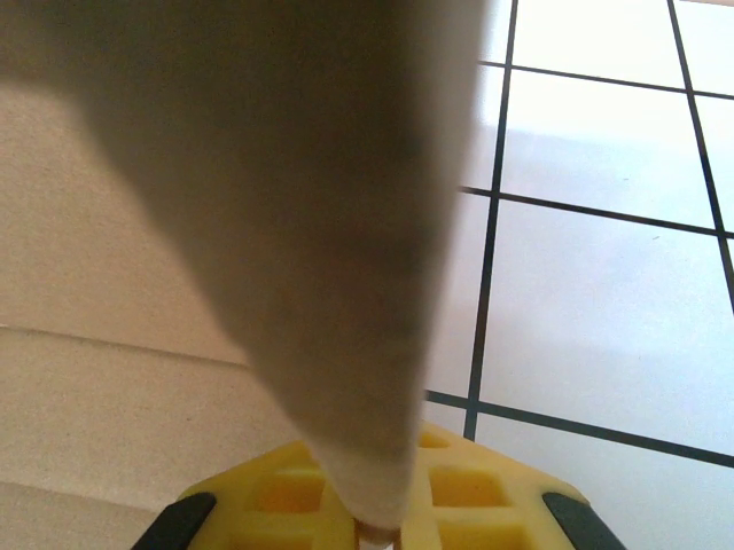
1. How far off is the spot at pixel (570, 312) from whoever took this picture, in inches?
7.0 in.
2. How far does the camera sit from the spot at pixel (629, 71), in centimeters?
25.8 cm.
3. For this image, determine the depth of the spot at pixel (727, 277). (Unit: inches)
7.4 in.
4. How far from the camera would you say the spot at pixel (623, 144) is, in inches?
8.9 in.
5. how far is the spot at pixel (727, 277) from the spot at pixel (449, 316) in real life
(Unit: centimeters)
12.0 cm.
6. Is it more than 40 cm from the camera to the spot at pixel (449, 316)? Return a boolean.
False
